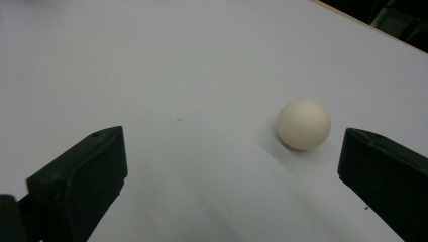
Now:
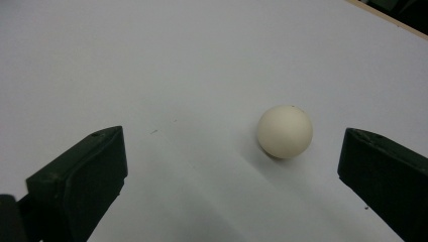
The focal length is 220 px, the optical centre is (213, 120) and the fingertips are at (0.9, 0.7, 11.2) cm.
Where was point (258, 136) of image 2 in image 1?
[278, 129]
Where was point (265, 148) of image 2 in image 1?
[285, 140]
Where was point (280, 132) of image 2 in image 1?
[300, 122]
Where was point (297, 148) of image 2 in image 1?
[316, 140]
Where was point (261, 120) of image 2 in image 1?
[282, 113]
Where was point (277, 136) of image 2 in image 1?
[297, 126]
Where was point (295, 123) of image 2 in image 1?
[314, 116]
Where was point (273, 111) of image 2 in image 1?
[293, 104]
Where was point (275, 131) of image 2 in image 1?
[294, 123]
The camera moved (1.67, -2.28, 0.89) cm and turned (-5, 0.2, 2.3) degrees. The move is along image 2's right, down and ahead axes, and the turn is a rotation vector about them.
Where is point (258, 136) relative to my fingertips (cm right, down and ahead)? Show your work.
In image 1: (278, 129)
Lens distortion: small
Without the rotation = (278, 129) rotated by (5, -0.2, -2.3) degrees = (277, 107)
Disparity in y = 107 - 136 = -29 px
Pixels from centre = 107 - 120 = -13 px
Depth = (focal length · move down - pixels from centre · move ahead) / disparity = (220 · (-2.28) - (-13) · 0.89) / (-29) = (-501.6 - (-11.57)) / (-29) = -490.03 / (-29) = 16.9 cm
Right of the camera = (x - centre x) · depth / focal length = (258 - 213) · 16.9 / 220 = 3.5 cm
Down from the camera = (y - centre y) · depth / focal length = (136 - 120) · 16.9 / 220 = 1.2 cm
From the fingertips = (right, down, depth) - fingertips = (3.5, 1.2, 16.9) - (0.9, 0.7, 11.2) = (2.6, 0.5, 5.7) cm
Between the fingers? no
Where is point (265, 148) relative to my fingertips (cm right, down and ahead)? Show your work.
In image 1: (285, 140)
Lens distortion: small
Without the rotation = (285, 140) rotated by (5, -0.2, -2.3) degrees = (284, 118)
Disparity in y = 118 - 148 = -30 px
Pixels from centre = 118 - 120 = -2 px
Depth = (focal length · move down - pixels from centre · move ahead) / disparity = (220 · (-2.28) - (-2) · 0.89) / (-30) = (-501.6 - (-1.78)) / (-30) = -499.82 / (-30) = 16.7 cm
Right of the camera = (x - centre x) · depth / focal length = (265 - 213) · 16.7 / 220 = 3.9 cm
Down from the camera = (y - centre y) · depth / focal length = (148 - 120) · 16.7 / 220 = 2.1 cm
From the fingertips = (right, down, depth) - fingertips = (3.9, 2.1, 16.7) - (0.9, 0.7, 11.2) = (3.0, 1.4, 5.5) cm
Between the fingers? no
